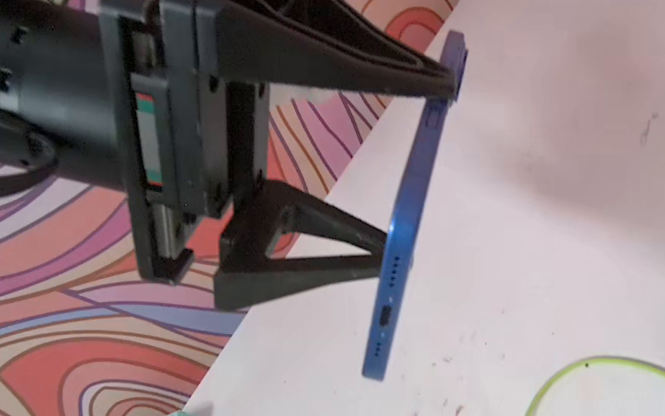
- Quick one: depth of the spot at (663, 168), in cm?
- The camera is 26.9 cm from the spot at (663, 168).
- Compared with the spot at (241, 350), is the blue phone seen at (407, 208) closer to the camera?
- Yep
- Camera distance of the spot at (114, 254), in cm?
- Estimated at 57.7 cm.
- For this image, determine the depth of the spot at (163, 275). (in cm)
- That's 22.1 cm.
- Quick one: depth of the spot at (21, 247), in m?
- Its depth is about 0.549 m.
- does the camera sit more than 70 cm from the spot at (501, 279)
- Nope
